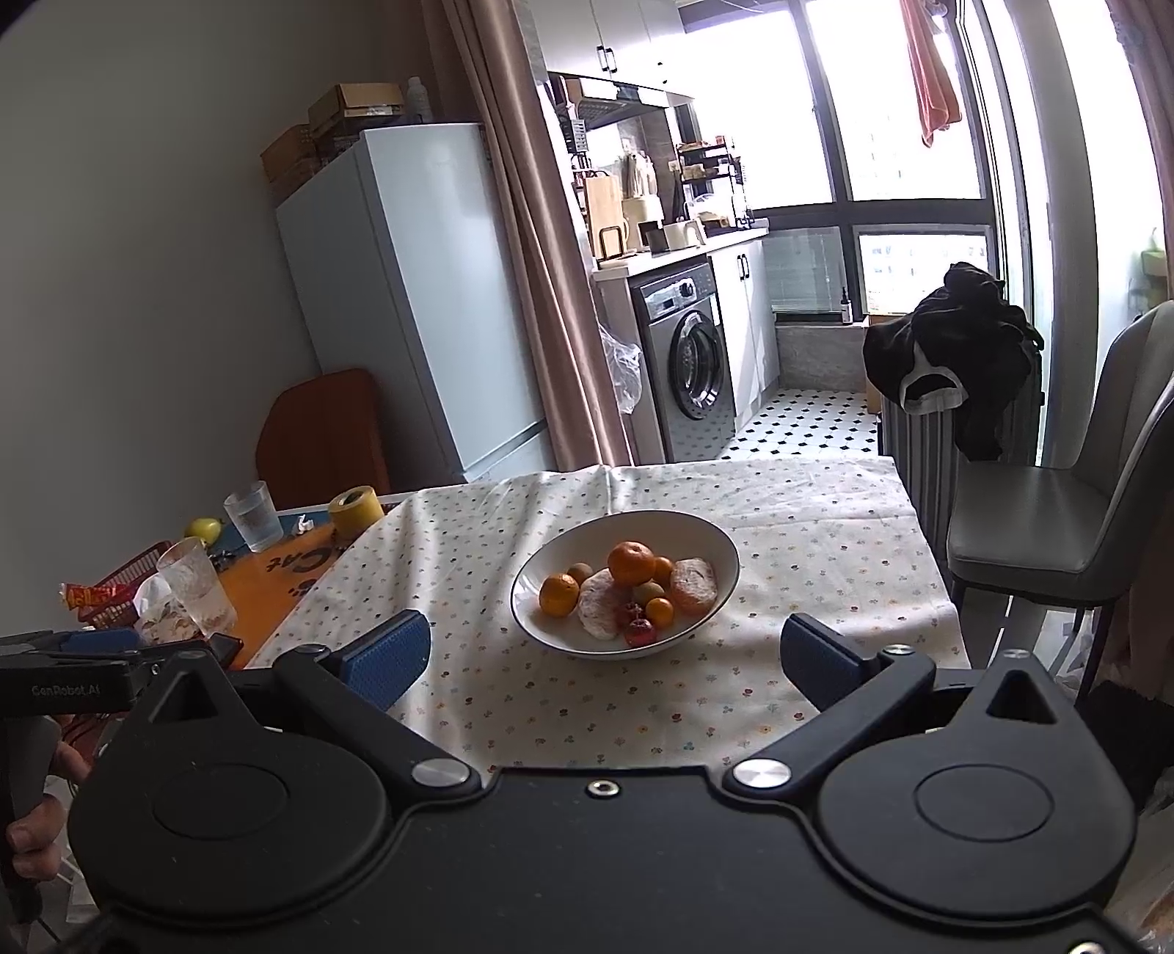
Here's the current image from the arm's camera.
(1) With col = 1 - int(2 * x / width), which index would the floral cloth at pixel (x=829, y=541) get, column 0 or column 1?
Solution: column 0
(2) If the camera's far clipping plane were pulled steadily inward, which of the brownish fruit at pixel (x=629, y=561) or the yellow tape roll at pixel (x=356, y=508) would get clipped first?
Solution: the yellow tape roll
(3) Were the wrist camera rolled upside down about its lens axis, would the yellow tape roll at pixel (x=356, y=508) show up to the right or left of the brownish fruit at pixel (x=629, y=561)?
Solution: right
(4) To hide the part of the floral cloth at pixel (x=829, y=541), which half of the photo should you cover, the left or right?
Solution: right
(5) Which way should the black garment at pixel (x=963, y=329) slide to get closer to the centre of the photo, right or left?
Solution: left
